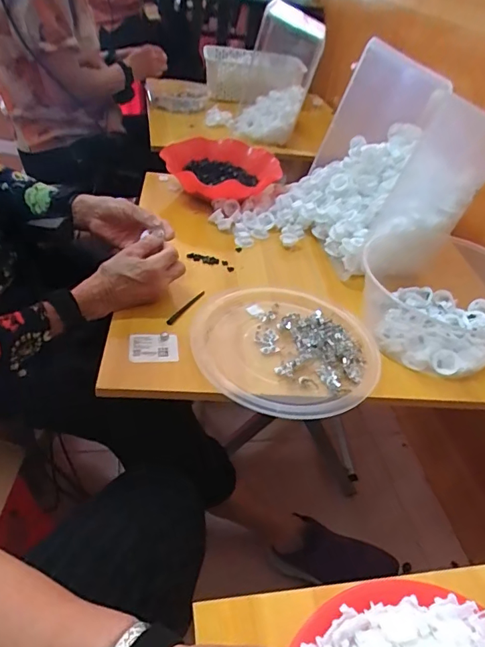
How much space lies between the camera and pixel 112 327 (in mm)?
609

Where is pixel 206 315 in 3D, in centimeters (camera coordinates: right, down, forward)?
(-4.8, -1.0, 63.3)

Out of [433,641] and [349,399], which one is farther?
[349,399]

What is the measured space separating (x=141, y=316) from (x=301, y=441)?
2.342 ft

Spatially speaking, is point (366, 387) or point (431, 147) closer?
point (366, 387)

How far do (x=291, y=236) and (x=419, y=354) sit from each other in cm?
31.2

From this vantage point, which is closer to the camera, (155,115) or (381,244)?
(381,244)

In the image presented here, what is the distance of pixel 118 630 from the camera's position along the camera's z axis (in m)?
0.269

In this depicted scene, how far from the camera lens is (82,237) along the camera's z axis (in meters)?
0.703

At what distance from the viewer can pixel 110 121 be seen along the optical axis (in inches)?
50.72

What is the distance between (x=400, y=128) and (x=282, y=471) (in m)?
0.841

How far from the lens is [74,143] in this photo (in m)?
1.142

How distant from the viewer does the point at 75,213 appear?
68.2cm

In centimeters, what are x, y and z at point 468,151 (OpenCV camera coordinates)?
(32.0, -24.3, 66.8)

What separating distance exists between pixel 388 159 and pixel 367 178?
5.3cm

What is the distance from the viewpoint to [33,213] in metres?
0.698

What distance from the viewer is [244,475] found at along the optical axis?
3.998 ft

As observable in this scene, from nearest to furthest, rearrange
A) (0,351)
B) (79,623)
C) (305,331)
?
(79,623), (0,351), (305,331)

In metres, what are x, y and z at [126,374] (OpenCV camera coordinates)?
(-0.133, 0.058, 0.543)

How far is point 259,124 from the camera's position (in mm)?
1305

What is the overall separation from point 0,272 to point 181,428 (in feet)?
1.114

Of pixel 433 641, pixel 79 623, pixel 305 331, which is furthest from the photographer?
pixel 305 331

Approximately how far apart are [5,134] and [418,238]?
1.218m
